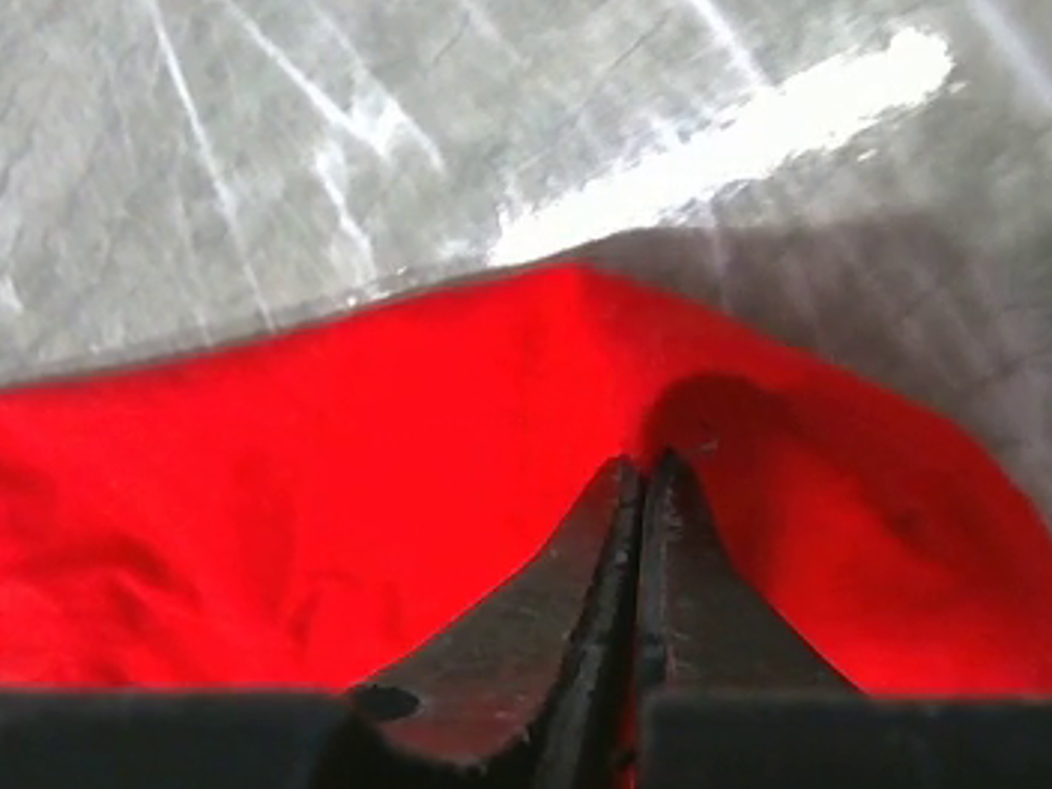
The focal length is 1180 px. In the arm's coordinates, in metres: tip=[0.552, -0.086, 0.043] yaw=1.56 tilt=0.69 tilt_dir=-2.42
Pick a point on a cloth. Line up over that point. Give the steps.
Cloth: at (264, 512)
Spot straight below the gripper: (709, 436)
Error right in the image ≈ -0.096 m
Error up in the image ≈ -0.039 m
Image right, in the arm's axes = (cos(yaw), sin(yaw)) = (cos(1.56), sin(1.56)) = (0.011, 1.000)
Image up, in the arm's axes = (-sin(yaw), cos(yaw)) = (-1.000, 0.011)
Move = error right × image right + error up × image up = -0.096 × (0.011, 1.000) + (-0.039) × (-1.000, 0.011) = (0.038, -0.096) m
Goal = tip + move = (0.552, -0.086) + (0.038, -0.096) = (0.590, -0.182) m
Length of the move = √(0.038² + (-0.096)²) = 0.103 m
Already lined up (within 0.02 m)? 0.103 ≥ 0.02, so no
